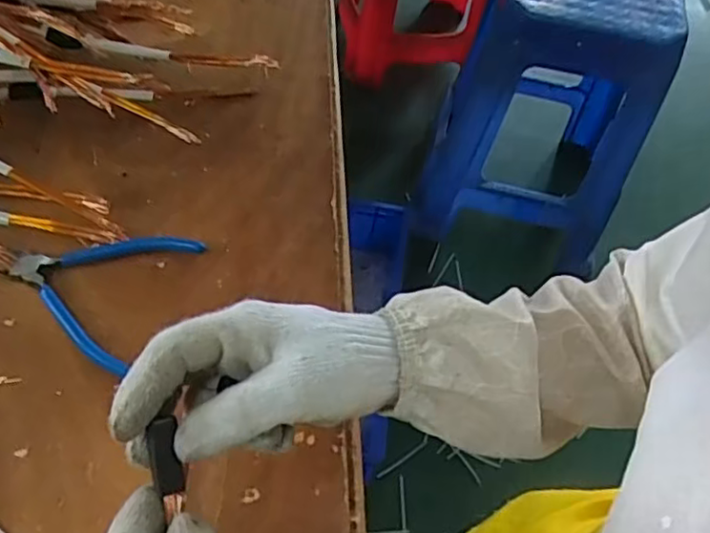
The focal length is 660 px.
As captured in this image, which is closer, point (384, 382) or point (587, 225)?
point (384, 382)

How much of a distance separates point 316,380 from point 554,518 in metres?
0.275

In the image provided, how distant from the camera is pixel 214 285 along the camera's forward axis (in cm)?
49.0

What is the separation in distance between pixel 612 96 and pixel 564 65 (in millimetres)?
509

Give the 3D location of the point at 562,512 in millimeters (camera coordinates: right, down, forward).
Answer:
(150, 178, 493)

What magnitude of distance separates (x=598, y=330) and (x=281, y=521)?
22.3cm

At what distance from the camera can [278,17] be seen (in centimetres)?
66.7

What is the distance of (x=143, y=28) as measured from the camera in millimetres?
587

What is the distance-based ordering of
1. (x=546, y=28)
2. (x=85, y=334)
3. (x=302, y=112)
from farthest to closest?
(x=546, y=28) > (x=302, y=112) > (x=85, y=334)

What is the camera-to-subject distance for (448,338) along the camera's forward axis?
34.9cm

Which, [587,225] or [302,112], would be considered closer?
[302,112]

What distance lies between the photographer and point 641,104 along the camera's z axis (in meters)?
1.286

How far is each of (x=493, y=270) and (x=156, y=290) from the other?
1.085m

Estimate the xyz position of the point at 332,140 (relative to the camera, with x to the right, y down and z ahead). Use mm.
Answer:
(-20, -113, 584)

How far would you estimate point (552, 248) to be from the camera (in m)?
1.451

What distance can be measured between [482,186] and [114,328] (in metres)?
0.985

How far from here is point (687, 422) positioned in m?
0.272

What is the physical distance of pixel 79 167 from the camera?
1.773 ft

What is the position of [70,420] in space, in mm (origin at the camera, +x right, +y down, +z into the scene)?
(-184, 99, 418)

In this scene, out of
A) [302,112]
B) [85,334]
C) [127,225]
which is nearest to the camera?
[85,334]

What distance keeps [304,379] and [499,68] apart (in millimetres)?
989

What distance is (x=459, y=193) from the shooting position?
1.329 m
